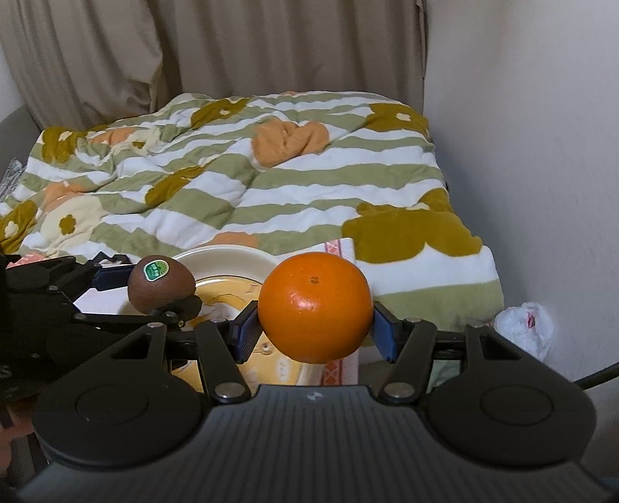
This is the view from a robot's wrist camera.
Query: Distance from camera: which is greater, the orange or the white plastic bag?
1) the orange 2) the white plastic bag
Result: 2
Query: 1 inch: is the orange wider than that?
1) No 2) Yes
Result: 2
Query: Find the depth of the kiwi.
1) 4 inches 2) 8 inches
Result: 2
